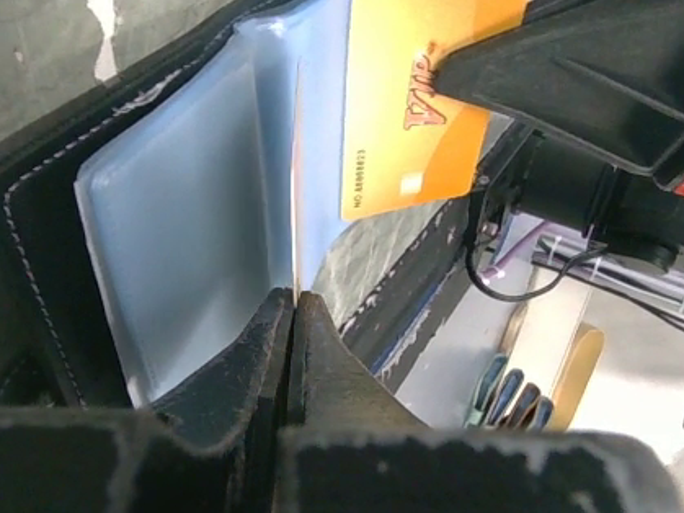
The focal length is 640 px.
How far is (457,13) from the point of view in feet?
0.625

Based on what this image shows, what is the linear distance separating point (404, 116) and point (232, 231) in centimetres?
8.7

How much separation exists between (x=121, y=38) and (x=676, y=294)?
2.605 ft

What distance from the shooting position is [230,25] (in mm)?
145

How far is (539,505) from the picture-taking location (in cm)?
3.2

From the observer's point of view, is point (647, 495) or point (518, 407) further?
point (518, 407)

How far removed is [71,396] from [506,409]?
2.404ft

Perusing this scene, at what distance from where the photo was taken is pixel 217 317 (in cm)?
15.6

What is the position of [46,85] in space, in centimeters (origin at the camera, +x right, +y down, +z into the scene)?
(-5.3, -3.1, 11.2)

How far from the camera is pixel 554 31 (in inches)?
7.43

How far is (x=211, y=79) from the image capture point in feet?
0.424

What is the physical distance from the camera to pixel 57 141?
0.110 m

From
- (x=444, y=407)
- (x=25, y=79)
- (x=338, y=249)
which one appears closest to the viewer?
(x=25, y=79)

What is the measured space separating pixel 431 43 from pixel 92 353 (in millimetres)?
135

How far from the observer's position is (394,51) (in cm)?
19.4

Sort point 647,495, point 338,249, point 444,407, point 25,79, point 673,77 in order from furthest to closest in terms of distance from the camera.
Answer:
point 444,407
point 338,249
point 673,77
point 25,79
point 647,495

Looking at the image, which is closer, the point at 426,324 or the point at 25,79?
the point at 25,79

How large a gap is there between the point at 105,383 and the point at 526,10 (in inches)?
6.30

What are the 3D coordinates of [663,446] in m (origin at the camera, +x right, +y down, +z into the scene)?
(0.521, 0.308, 1.056)

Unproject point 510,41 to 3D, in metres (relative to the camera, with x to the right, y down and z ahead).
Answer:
(0.051, -0.066, 0.193)

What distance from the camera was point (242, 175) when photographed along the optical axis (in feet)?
0.490

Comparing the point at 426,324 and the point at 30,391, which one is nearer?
the point at 30,391

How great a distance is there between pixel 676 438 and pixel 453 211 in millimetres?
869
